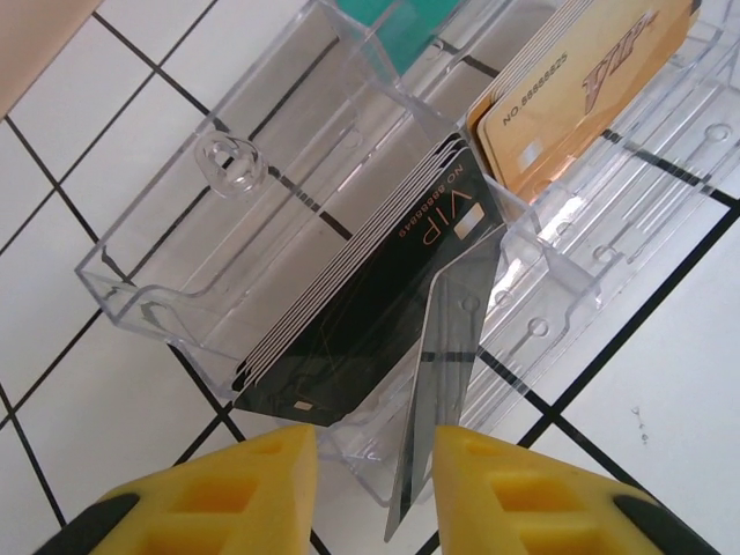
How far are the tips of the gripper jaws from the tan-gold card near (546,120)?
=> 4.1 in
